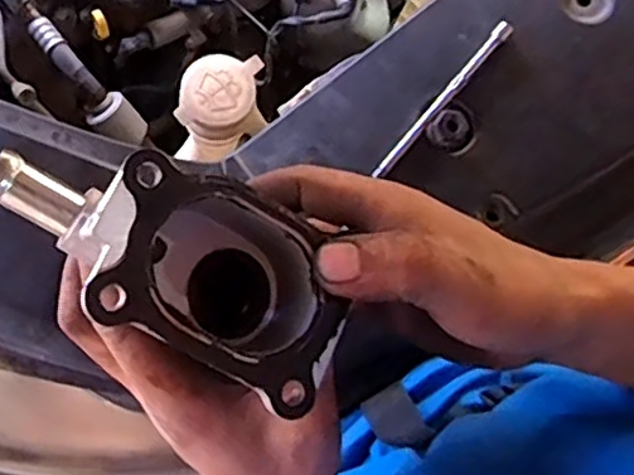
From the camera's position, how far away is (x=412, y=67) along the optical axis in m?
0.545

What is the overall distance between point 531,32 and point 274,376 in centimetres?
40.8

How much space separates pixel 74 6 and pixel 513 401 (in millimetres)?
594

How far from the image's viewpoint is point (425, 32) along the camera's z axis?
55.3 centimetres

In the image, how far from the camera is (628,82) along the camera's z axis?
576mm

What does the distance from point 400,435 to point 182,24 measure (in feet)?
1.616

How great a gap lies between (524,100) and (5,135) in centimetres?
37.1

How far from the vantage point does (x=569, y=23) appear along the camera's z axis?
572mm

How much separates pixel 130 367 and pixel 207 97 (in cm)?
33.0

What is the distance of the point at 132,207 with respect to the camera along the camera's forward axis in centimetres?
23.1

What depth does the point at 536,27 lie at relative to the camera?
56.3cm

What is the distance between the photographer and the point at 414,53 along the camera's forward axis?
1.796 feet

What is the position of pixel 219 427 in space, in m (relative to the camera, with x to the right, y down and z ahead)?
(-0.038, 0.070, 0.277)

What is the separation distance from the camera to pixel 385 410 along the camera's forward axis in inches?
19.61

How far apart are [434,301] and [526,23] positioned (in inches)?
14.41

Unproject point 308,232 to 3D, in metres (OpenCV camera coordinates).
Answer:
(-0.004, -0.003, 0.264)

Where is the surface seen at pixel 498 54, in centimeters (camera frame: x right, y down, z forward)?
(13.0, -13.6, 55.1)

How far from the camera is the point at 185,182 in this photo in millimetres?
243
